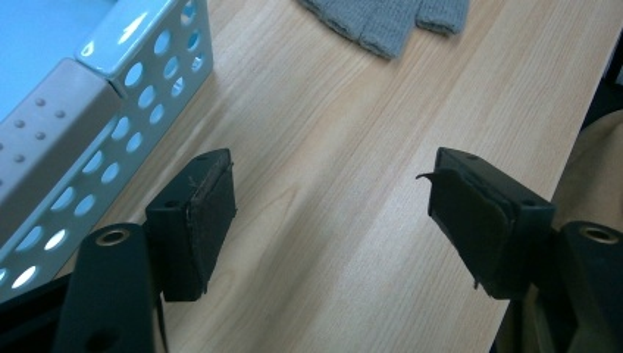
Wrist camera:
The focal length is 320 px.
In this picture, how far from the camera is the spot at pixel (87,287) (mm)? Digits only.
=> 56
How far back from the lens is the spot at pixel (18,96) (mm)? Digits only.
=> 144
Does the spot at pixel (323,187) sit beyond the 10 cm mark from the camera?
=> Yes
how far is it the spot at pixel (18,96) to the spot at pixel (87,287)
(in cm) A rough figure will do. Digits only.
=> 14
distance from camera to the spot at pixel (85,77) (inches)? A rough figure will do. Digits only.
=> 3
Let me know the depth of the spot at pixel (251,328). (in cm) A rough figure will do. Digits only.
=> 14
